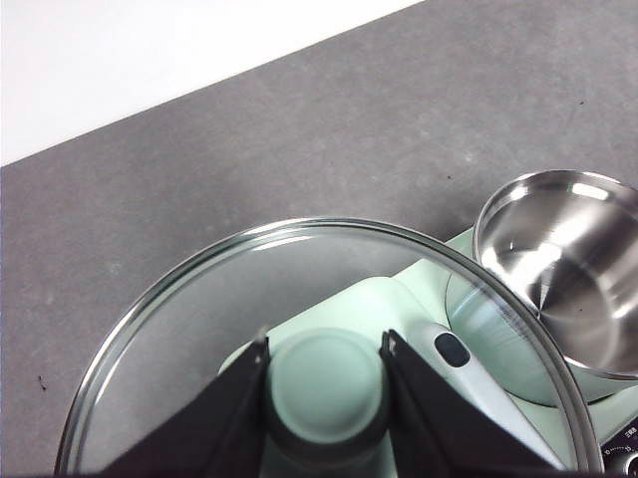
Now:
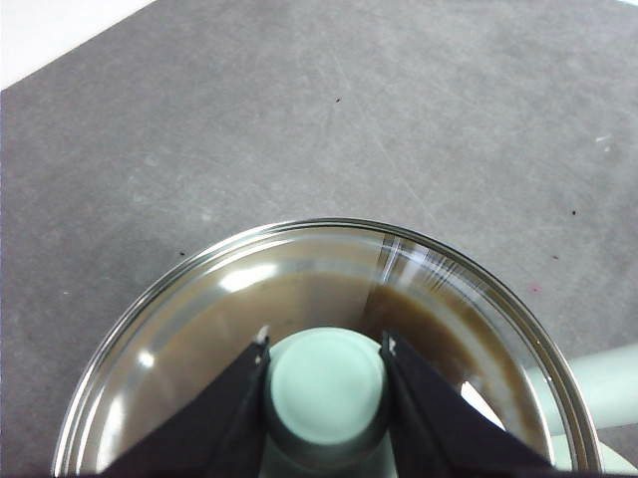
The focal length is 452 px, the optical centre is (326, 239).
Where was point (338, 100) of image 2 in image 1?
[582, 102]
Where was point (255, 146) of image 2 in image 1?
[511, 120]
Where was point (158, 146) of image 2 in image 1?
[440, 101]
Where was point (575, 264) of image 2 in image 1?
out of view
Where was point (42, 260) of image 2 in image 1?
[361, 154]
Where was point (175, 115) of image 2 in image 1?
[456, 82]
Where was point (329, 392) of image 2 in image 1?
moved
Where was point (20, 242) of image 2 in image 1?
[347, 139]
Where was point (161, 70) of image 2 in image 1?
[449, 46]
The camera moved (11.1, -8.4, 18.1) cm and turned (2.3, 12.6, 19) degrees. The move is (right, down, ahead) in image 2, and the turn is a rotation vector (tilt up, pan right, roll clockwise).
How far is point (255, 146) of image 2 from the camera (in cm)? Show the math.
Same point in image 1: (511, 120)
Lens distortion: small
With the camera's turn undone = (511, 120) rotated by (-2.3, -12.6, -19) degrees = (361, 110)
Shift in x = 361 - 255 = 106 px
Pixels from centre = 361 - 326 = 35 px
Depth = (focal length · move right - pixels from centre · move ahead) / shift = (452 · 11.1 - 35 · 18.1) / 106 = (5017.2 - 633.5) / 106 = 4383.7 / 106 = 41.4 cm
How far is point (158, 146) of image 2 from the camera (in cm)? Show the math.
Same point in image 1: (440, 101)
Lens distortion: small
With the camera's turn undone = (440, 101) rotated by (-2.3, -12.6, -19) degrees = (293, 110)
Shift in x = 293 - 158 = 135 px
Pixels from centre = 293 - 326 = -33 px
Depth = (focal length · move right - pixels from centre · move ahead) / shift = (452 · 11.1 - (-33) · 18.1) / 135 = (5017.2 - (-597.3)) / 135 = 5614.5 / 135 = 41.6 cm
